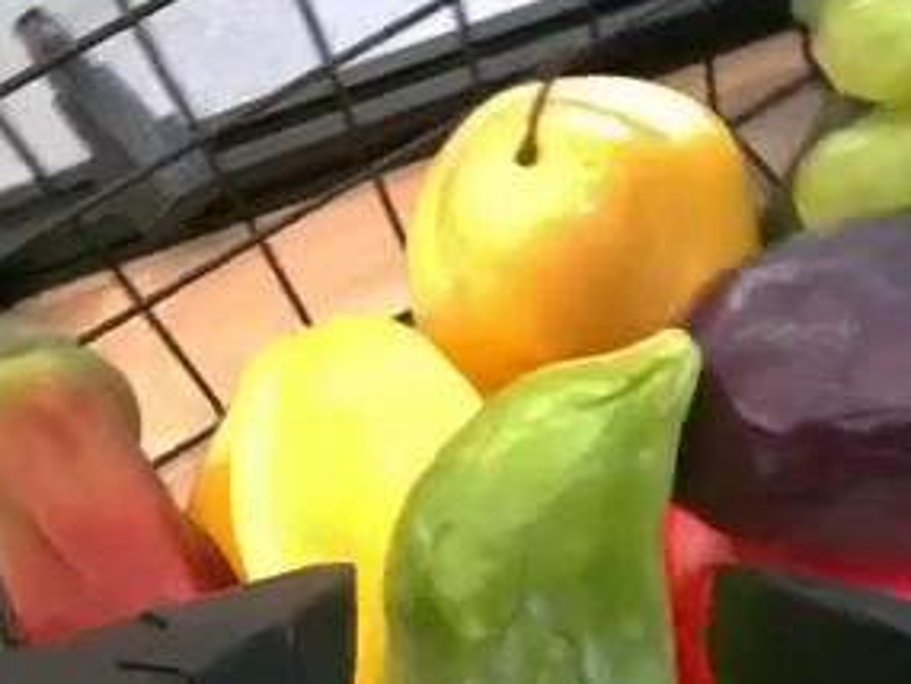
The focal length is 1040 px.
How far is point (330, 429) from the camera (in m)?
0.17
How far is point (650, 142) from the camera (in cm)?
16.9
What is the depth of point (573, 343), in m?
0.17
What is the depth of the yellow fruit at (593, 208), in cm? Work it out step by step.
Physical size ≈ 6.0 cm
Endpoints: (409, 271), (742, 158)
Apparent size = sqrt((742 - 409)^2 + (271 - 158)^2) = 352 px
Depth = focal length * physical size / apparent size = 1040 * 6.0 / 352 = 17.7 cm
